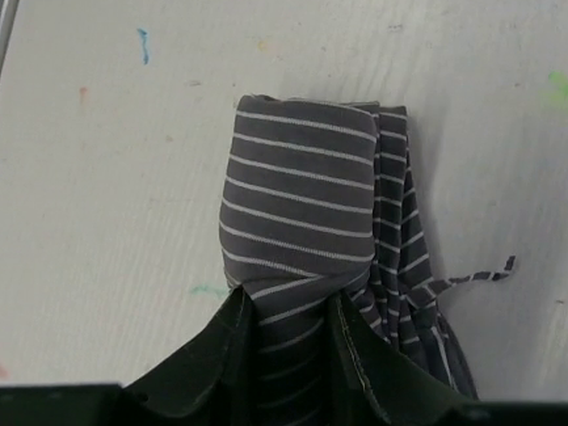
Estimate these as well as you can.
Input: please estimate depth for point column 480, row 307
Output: Looks like 15.4 centimetres.
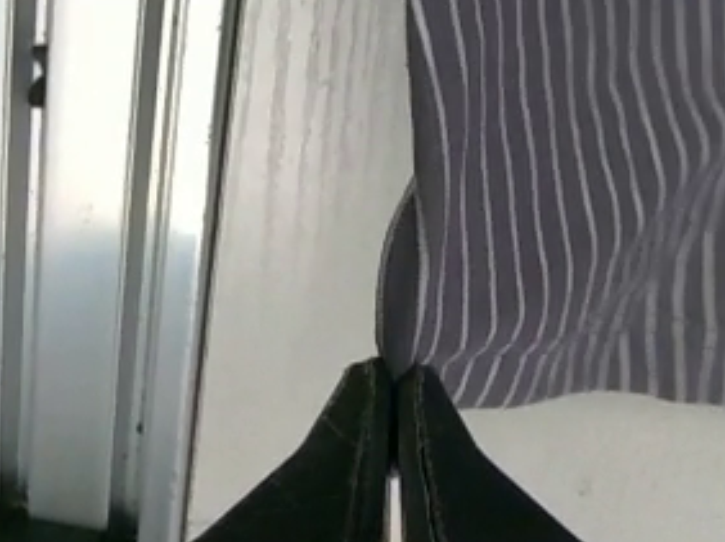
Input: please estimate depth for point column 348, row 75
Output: Looks like 22.4 centimetres.
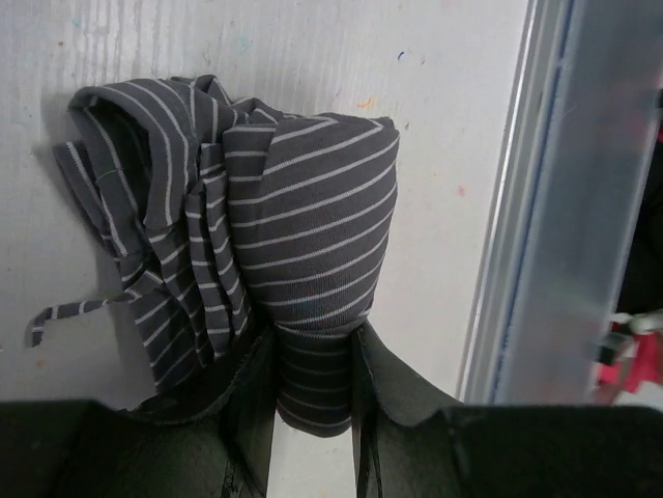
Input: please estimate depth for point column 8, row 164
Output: Looks like 9.0 centimetres.
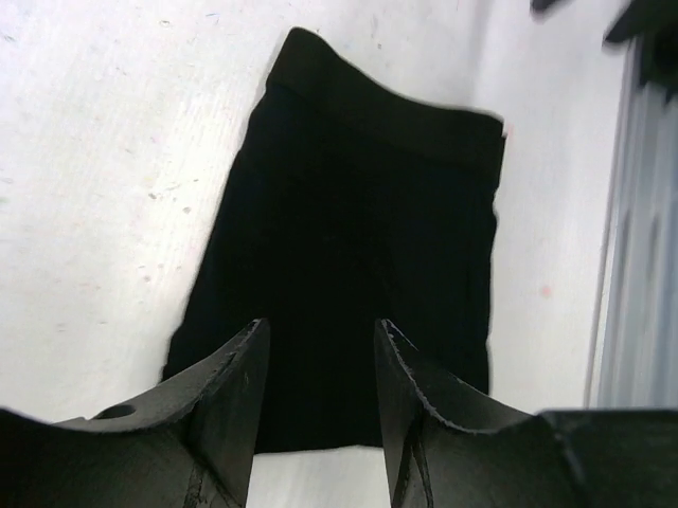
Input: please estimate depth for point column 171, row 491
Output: Looks like 6.0 centimetres.
